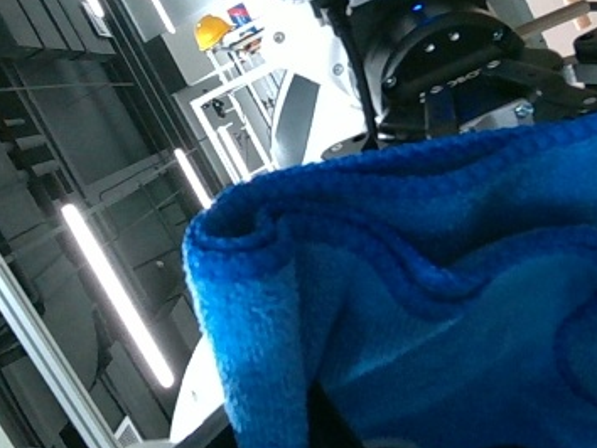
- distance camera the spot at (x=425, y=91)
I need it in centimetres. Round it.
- 23 cm, roughly.
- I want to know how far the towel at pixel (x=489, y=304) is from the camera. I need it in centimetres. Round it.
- The depth is 12 cm.
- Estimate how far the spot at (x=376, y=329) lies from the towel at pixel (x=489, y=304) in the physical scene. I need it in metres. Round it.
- I get 0.02 m.
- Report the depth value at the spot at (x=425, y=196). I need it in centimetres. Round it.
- Depth: 12 cm.
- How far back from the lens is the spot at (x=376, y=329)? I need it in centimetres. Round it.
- 12 cm, roughly.
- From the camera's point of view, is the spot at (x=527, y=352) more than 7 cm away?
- Yes
